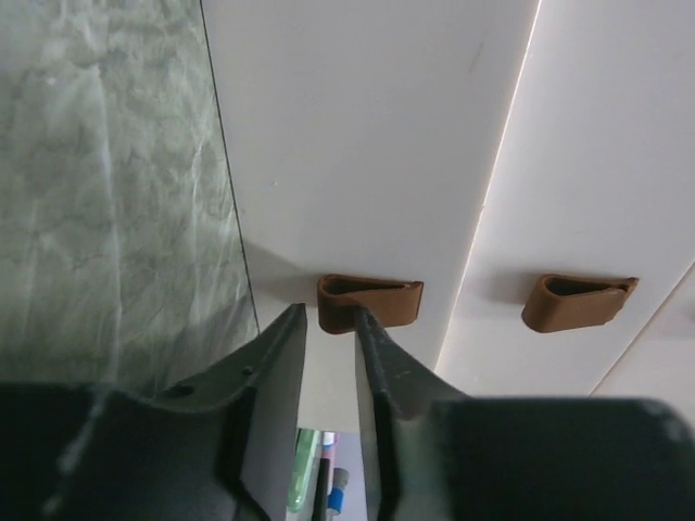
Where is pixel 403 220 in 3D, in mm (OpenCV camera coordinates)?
(18, -13, 131)

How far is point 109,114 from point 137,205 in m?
0.02

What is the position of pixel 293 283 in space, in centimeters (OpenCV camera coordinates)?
(-1.9, 0.7, 15.5)

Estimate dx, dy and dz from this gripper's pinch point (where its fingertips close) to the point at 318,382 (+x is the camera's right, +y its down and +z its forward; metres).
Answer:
(-0.007, 0.040, 0.055)

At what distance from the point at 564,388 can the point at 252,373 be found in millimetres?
166

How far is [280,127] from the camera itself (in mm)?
114

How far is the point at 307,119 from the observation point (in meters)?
0.11

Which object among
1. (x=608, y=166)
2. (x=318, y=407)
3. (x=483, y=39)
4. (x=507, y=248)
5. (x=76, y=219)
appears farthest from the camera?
(x=318, y=407)

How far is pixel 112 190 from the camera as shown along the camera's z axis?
2.89 inches

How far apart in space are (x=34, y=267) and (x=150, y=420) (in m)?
0.03

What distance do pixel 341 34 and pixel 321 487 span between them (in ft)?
1.69

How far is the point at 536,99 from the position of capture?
0.356 feet

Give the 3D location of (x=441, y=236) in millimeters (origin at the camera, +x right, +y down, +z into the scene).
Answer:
(30, -9, 134)

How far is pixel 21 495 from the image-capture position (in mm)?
29

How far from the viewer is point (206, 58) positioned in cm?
10.2

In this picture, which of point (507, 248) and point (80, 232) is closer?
point (80, 232)

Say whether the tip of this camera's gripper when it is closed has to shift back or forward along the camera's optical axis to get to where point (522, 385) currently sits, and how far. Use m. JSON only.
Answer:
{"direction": "forward", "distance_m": 0.047}

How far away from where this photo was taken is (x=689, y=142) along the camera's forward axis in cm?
11.3

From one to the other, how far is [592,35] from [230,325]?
0.13 metres

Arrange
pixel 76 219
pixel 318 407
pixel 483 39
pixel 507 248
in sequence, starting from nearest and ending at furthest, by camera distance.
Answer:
pixel 76 219, pixel 483 39, pixel 507 248, pixel 318 407

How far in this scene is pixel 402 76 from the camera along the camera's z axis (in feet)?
0.34

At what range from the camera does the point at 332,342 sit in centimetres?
18.0

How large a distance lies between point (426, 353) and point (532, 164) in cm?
8.7

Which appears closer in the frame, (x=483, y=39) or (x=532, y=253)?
(x=483, y=39)

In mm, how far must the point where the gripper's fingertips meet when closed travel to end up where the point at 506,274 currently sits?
64

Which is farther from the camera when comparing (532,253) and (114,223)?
(532,253)

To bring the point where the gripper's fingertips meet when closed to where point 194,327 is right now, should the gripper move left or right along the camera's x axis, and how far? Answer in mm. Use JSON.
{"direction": "left", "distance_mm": 35}
